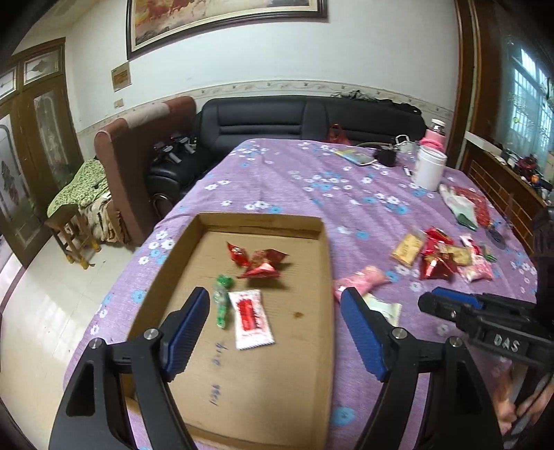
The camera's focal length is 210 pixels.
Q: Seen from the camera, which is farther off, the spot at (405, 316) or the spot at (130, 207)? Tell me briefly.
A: Looks like the spot at (130, 207).
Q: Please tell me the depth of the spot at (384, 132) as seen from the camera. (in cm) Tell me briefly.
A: Looks like 130.9cm.
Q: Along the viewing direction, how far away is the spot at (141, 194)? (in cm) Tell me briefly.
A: Estimated at 119.0cm.
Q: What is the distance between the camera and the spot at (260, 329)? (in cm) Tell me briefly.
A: Estimated at 21.5cm.
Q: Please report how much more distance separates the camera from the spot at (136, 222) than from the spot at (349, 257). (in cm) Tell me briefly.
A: Looks like 91.3cm.
